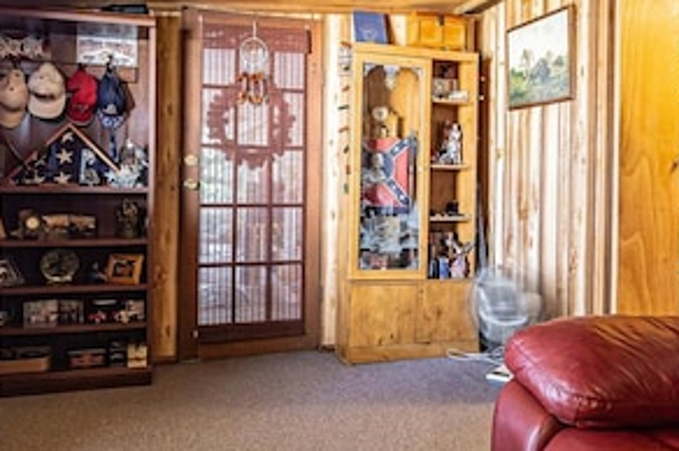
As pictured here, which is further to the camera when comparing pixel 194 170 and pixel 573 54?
pixel 194 170

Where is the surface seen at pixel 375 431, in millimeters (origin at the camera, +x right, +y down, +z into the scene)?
(167, 888, 2942)

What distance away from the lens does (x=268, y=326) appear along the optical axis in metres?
4.33

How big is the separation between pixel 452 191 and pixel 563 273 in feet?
3.72

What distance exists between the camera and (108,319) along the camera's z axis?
3856mm

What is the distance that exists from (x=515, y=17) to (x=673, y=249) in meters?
1.59

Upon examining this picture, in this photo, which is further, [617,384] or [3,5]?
[3,5]

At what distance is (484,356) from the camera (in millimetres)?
4064

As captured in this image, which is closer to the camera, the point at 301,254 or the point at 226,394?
the point at 226,394

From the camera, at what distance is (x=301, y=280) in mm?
4379

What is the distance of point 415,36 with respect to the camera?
4208mm

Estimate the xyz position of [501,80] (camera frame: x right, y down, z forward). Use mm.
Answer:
(996, -892, 3961)

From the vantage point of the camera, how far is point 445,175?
14.2 feet

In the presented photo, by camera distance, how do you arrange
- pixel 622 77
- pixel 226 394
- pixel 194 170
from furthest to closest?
pixel 194 170, pixel 226 394, pixel 622 77

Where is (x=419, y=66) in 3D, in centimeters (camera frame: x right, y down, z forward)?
(51, -99, 404)

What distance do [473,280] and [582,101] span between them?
4.65 feet

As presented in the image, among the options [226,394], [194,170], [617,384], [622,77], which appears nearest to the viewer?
[617,384]

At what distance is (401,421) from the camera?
9.99ft

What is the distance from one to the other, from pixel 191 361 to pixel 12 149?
162 cm

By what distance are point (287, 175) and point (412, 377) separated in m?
1.51

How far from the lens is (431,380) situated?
3.65 m

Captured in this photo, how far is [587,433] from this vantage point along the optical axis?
1.52m

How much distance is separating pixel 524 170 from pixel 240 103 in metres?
1.81
